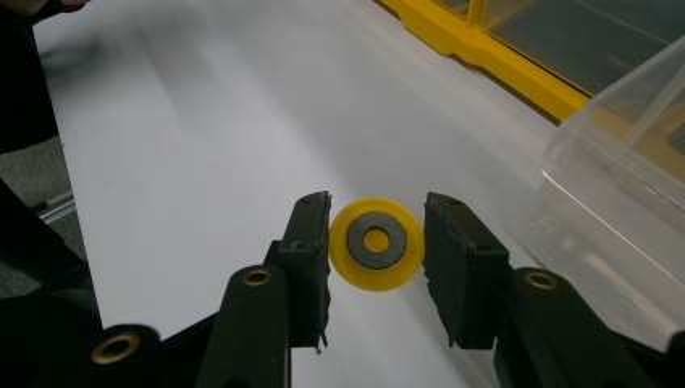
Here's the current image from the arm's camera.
what is distance of point (626, 81) to the camera Answer: From where the picture was taken, point (626, 81) is about 0.097 m away.
How long would a straight line from the small yellow disc located at (375, 243) to point (191, 317) be? Answer: The small yellow disc located at (375, 243) and point (191, 317) are 0.144 m apart.
Distance, point (180, 143) to point (626, 81)? Answer: Measured in 3D, the distance from point (180, 143) to point (626, 81) is 0.254 m.
When you look at this picture and think about how far things are from the camera, which would you say is nearer, point (193, 214) or the small yellow disc located at (375, 243)? Answer: From the camera's viewpoint, the closer of point (193, 214) and the small yellow disc located at (375, 243) is the small yellow disc located at (375, 243).
If you stretched a string from point (322, 152) straight to point (655, 141), how long would it be? Answer: As the crow flies, point (322, 152) to point (655, 141) is 0.169 m.
